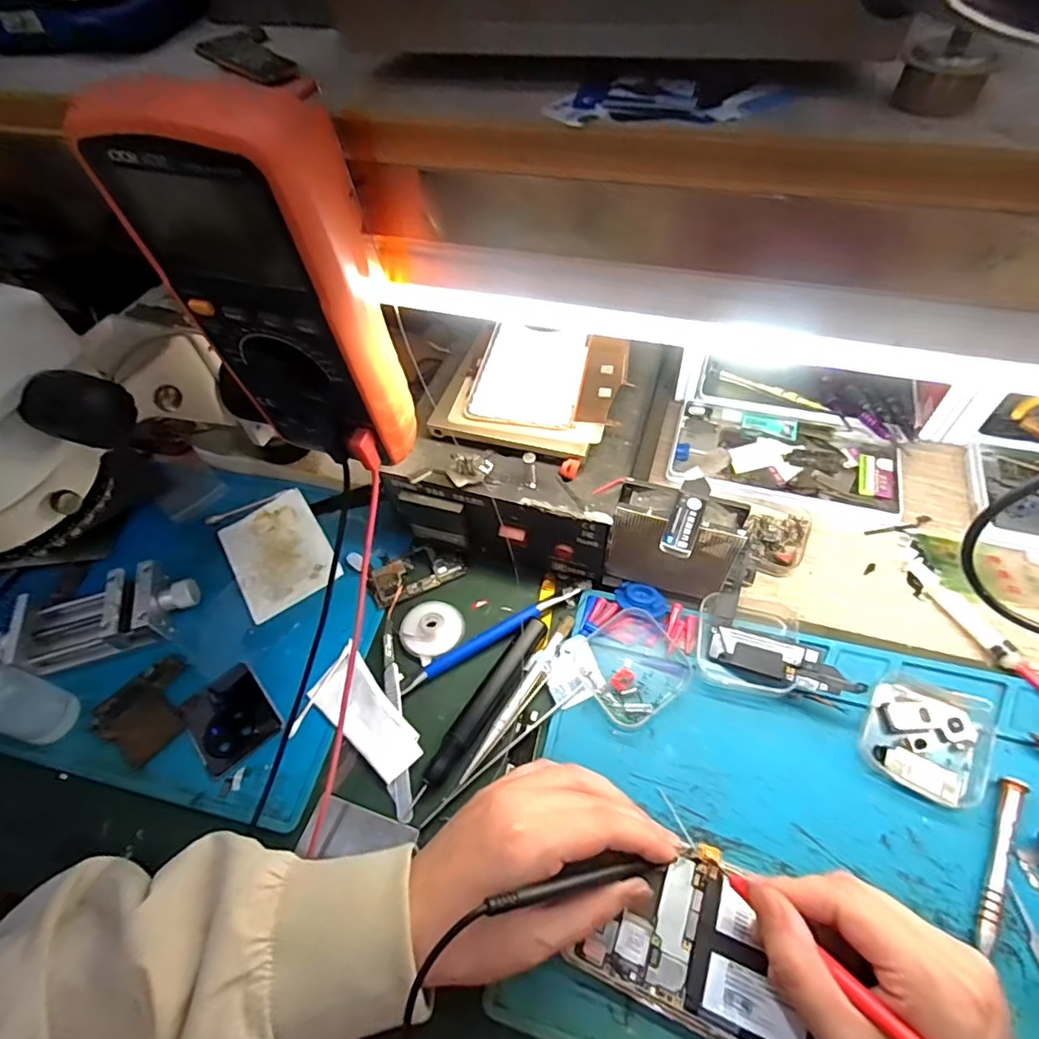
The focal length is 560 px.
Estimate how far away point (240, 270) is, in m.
0.231
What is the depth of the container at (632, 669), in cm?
37.1
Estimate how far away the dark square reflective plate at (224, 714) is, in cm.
37.8
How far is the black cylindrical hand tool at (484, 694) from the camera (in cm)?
37.0
